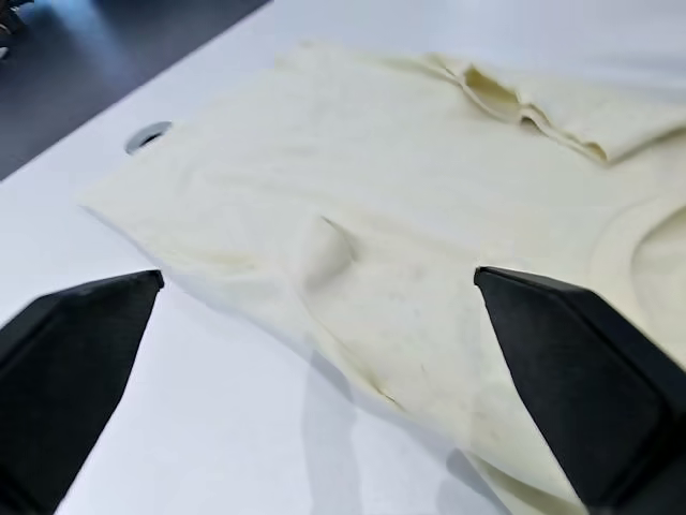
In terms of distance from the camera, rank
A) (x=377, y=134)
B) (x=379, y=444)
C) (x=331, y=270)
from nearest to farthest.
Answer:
(x=379, y=444) < (x=331, y=270) < (x=377, y=134)

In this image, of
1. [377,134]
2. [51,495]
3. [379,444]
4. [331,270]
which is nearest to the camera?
[51,495]

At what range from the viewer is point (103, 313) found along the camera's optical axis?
2.92 inches

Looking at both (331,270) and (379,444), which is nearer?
(379,444)

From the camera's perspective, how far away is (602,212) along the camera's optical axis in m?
0.188

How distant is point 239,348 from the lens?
0.572 ft

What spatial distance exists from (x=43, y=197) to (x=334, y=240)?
0.298m

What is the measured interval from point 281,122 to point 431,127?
142 mm

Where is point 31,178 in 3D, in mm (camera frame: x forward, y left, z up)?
(331, 320, 96)

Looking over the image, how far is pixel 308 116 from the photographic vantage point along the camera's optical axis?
0.311 metres

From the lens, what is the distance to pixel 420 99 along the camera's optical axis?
294mm

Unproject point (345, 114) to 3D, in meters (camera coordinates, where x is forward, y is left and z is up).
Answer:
(0.299, -0.004, 0.145)

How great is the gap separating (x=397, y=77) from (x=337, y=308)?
0.872 feet

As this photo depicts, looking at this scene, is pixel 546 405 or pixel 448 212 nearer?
pixel 546 405

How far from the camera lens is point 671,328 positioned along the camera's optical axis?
143 mm

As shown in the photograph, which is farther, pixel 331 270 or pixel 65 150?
pixel 65 150

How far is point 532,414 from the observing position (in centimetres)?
7.5

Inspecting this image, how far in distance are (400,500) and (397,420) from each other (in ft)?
0.096

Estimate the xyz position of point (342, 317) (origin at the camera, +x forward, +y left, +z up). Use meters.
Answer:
(0.176, -0.001, -0.024)

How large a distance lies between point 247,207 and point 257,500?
18.3 cm

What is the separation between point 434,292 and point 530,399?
0.103 meters

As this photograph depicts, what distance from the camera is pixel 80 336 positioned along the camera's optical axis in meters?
0.067

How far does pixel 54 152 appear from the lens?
0.359 metres
